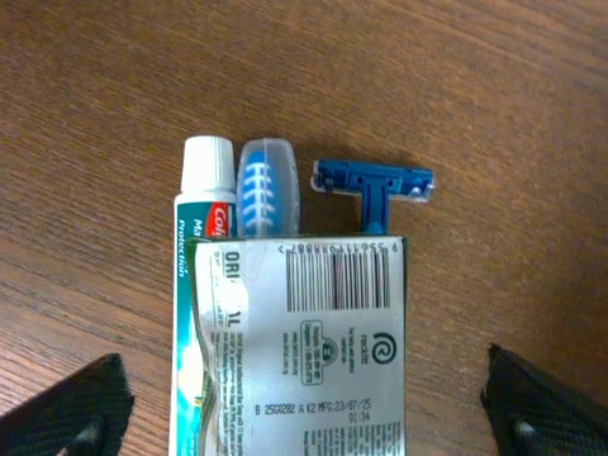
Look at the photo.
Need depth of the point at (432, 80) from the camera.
~166 mm

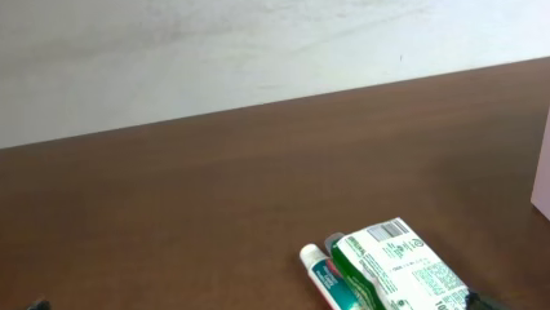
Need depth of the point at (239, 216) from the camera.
~404 mm

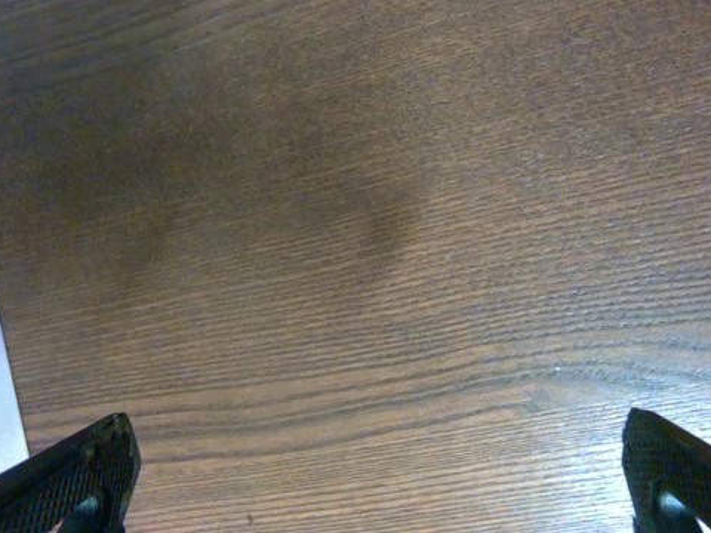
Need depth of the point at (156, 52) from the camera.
~198 mm

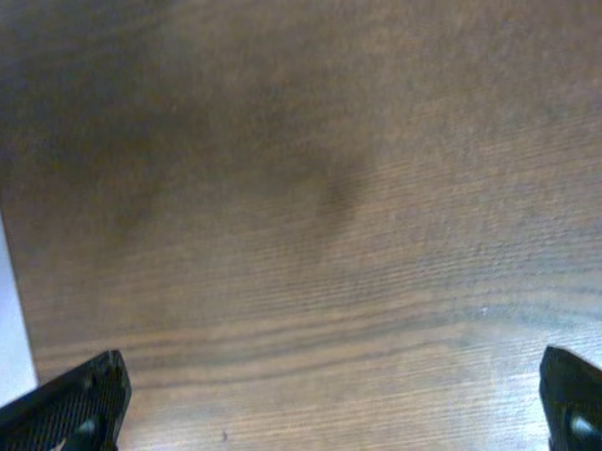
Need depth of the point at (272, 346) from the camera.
~191 mm

